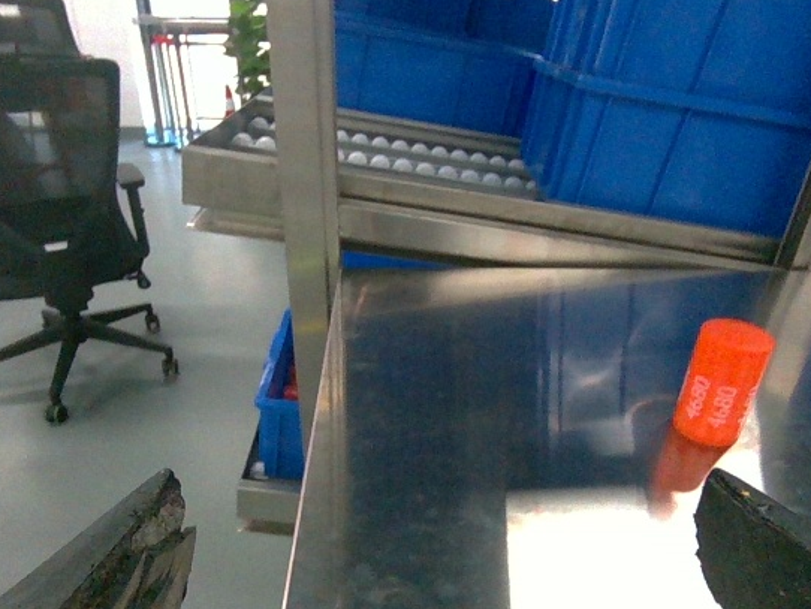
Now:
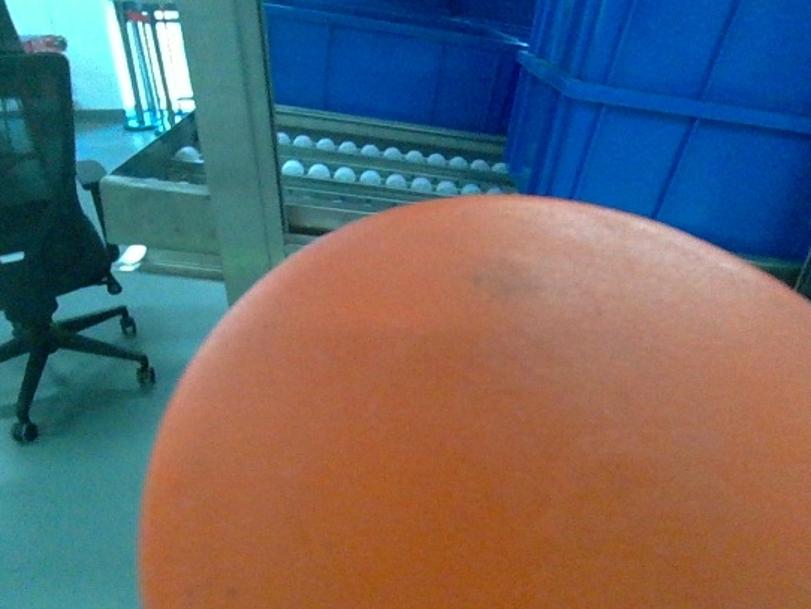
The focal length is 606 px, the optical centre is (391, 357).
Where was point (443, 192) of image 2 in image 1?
[467, 179]
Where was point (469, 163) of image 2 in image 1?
[488, 159]
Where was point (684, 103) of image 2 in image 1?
[679, 96]
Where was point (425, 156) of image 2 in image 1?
[449, 152]
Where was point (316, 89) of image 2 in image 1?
[351, 91]
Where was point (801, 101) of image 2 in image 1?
[778, 96]
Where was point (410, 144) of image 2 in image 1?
[435, 142]
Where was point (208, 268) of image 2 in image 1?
[266, 228]
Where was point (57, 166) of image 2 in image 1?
[102, 164]
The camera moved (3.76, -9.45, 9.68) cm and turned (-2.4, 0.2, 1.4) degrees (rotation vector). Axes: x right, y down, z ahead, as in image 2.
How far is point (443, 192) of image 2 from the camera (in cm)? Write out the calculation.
Match in image 1: (467, 179)
Lens distortion: small
Corrected for the turn = (467, 179) rotated by (2.4, -0.2, -1.4) degrees = (461, 149)
Shift in y = 149 - 192 = -43 px
Pixels from centre = 149 - 357 = -208 px
Depth = (focal length * move down - pixels from centre * move ahead) / shift = (606 * (-9.45) - (-208) * 9.68) / (-43) = (-5726.7 - (-2013.44)) / (-43) = -3713.26 / (-43) = 86.4 cm
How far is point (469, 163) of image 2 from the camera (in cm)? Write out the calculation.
Match in image 1: (488, 159)
Lens distortion: small
Corrected for the turn = (488, 159) rotated by (2.4, -0.2, -1.4) degrees = (482, 128)
Shift in y = 128 - 163 = -35 px
Pixels from centre = 128 - 357 = -229 px
Depth = (focal length * move down - pixels from centre * move ahead) / shift = (606 * (-9.45) - (-229) * 9.68) / (-35) = (-5726.7 - (-2216.72)) / (-35) = -3509.98 / (-35) = 100.3 cm
